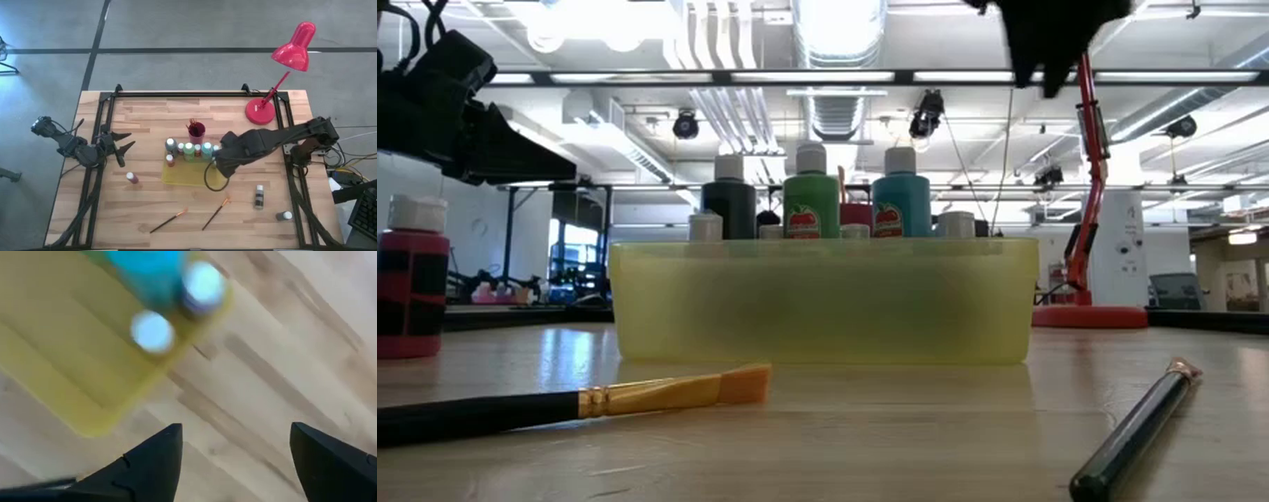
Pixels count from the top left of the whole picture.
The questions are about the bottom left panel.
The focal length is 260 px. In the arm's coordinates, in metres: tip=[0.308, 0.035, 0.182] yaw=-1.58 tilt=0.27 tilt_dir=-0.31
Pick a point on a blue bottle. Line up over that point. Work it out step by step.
Blue bottle: at (148, 267)
Going straight down, the gripper lands at: (213, 389)
Offset right in the picture ≈ -0.047 m
Offset up in the picture ≈ 0.085 m
Picture right, in the arm's axes = (cos(yaw), sin(yaw)) = (cos(-1.58), sin(-1.58)) = (-0.009, -1.000)
Picture up, in the arm's axes = (-sin(yaw), cos(yaw)) = (1.000, -0.009)
Move = offset right × picture right + offset up × picture up = -0.047 × (-0.009, -1.000) + 0.085 × (1.000, -0.009) = (0.085, 0.046) m
New position = tip + move = (0.308, 0.035) + (0.085, 0.046) = (0.393, 0.081) m
Length of the move = √(0.085² + 0.046²) = 0.097 m
Lined up to begin with (within 0.02 m)? 0.097 ≥ 0.02, so no
